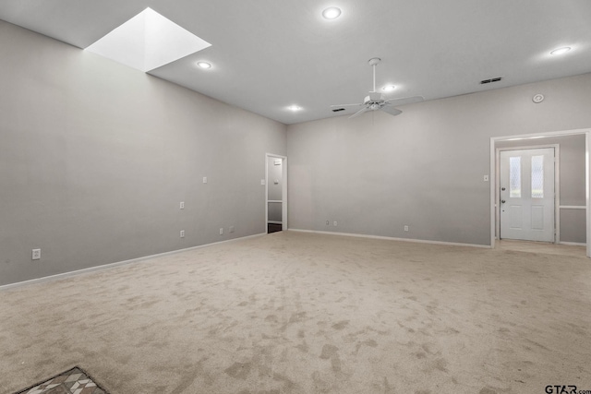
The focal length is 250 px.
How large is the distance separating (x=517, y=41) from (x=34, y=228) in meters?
6.61

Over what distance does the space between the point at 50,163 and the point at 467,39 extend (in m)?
5.64

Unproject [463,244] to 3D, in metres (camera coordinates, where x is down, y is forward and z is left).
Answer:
(0.98, 5.30, -3.51)

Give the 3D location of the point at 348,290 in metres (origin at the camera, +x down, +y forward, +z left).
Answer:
(1.07, 2.91, -0.61)

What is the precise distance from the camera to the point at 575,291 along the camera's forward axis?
9.37 feet

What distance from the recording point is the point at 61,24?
2996 mm

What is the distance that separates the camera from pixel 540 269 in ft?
12.0

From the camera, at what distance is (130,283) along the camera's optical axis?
10.2ft

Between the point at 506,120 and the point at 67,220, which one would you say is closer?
the point at 67,220

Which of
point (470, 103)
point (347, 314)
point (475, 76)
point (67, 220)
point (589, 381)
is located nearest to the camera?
point (589, 381)

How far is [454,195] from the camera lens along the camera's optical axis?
5363 mm

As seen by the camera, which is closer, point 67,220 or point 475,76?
point 67,220

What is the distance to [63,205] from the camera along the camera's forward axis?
336 cm

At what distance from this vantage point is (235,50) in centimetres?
357

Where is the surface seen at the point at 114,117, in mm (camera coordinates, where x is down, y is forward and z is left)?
(-1204, 3846, 2751)

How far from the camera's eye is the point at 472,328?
6.79 feet

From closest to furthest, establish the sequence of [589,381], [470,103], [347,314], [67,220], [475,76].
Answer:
[589,381]
[347,314]
[67,220]
[475,76]
[470,103]

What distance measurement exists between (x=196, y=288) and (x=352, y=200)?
4.56m

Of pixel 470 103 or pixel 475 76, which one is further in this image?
pixel 470 103

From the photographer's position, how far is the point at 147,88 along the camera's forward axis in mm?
4250

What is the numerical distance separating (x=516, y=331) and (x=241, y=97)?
546 cm

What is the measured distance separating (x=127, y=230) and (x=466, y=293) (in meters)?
4.73

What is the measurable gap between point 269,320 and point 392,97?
4977mm
